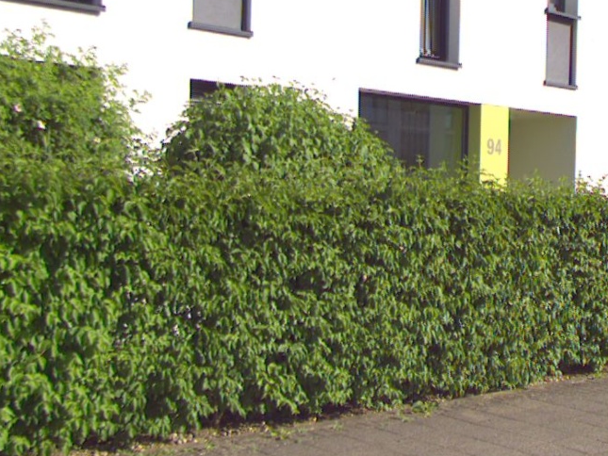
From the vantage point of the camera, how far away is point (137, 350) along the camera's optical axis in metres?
5.11

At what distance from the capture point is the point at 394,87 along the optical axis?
1099 cm

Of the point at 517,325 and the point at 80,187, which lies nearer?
the point at 80,187

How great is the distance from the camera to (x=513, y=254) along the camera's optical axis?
268 inches

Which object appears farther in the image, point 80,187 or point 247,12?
point 247,12

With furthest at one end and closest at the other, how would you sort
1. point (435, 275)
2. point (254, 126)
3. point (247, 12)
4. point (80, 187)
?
point (247, 12) > point (254, 126) > point (435, 275) > point (80, 187)

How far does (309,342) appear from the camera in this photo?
19.2 ft

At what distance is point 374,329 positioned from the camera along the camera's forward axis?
611 cm

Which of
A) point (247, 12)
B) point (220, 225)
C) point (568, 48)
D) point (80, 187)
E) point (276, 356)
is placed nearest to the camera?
point (80, 187)

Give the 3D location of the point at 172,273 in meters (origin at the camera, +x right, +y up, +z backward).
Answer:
(-0.71, -0.24, -5.22)

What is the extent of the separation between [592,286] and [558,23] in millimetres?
6439

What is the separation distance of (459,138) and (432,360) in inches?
243

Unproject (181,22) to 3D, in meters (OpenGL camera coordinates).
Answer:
(-1.18, 1.94, -9.27)

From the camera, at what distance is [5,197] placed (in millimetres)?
4637

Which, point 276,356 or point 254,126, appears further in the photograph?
point 254,126

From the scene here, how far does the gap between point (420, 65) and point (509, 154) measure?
1.89 m

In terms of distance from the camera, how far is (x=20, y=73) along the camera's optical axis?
5796mm

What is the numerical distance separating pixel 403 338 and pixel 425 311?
0.76ft

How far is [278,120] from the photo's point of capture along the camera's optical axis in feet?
22.8

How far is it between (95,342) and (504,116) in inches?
330

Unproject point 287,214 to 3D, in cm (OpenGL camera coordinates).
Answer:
(-9, 8, -564)

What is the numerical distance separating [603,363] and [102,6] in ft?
17.8

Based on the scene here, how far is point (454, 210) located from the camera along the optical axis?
21.3 feet
